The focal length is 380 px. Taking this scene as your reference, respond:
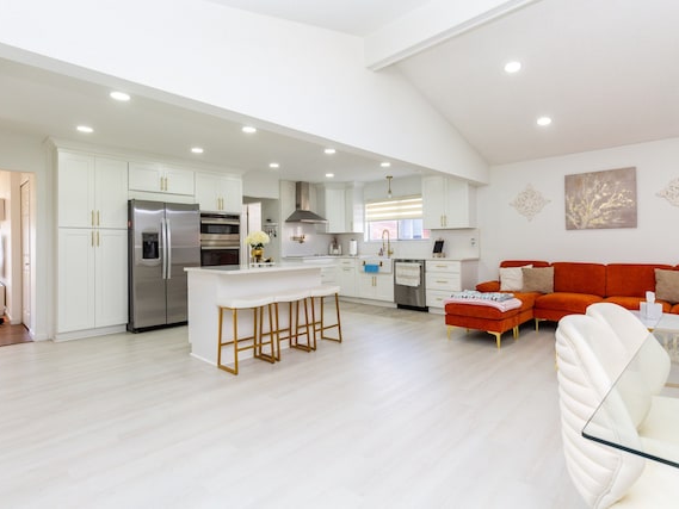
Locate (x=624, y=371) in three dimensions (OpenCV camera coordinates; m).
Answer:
(1.02, 0.42, 1.38)

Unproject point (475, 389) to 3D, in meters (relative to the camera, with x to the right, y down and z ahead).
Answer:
(1.05, 1.04, 2.97)

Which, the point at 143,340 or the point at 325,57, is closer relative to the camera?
the point at 325,57

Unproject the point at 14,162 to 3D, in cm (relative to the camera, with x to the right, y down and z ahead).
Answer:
(-385, -109, 449)

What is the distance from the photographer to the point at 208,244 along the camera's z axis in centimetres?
572

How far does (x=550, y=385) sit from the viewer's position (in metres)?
3.03

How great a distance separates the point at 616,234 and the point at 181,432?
5488 mm

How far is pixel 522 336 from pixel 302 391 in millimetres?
2998

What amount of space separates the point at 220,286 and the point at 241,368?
2.59ft

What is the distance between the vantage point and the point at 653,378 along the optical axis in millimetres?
1566

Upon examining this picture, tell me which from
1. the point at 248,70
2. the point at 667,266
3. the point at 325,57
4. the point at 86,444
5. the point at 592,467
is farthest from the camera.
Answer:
the point at 667,266

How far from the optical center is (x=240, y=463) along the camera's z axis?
6.52ft

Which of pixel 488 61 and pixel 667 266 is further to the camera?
pixel 667 266

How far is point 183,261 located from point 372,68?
11.7 feet

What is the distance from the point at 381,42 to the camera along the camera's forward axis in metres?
3.41

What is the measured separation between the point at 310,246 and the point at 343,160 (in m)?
2.64

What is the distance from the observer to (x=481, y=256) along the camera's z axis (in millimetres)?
6301

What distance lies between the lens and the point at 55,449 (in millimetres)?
2120

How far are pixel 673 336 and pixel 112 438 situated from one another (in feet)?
10.3

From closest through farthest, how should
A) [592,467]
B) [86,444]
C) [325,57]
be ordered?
1. [592,467]
2. [86,444]
3. [325,57]

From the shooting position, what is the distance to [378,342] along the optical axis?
4.40 m

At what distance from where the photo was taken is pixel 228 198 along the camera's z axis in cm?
610

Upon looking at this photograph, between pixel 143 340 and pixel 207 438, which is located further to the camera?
pixel 143 340
